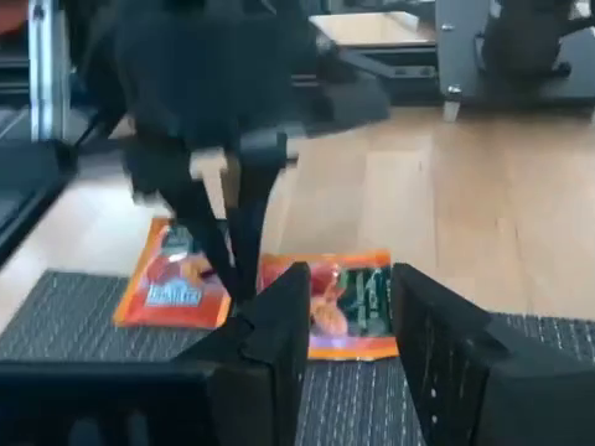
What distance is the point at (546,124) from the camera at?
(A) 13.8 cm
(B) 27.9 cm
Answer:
B
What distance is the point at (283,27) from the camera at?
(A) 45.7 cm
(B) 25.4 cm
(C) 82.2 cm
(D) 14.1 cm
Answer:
D
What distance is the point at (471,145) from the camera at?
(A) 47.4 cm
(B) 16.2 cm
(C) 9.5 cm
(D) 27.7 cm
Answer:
D
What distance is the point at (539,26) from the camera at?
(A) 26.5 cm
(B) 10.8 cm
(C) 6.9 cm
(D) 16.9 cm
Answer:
A
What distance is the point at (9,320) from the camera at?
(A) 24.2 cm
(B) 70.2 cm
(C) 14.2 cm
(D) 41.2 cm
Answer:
A
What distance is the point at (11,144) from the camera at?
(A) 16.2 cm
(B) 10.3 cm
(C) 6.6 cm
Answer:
A
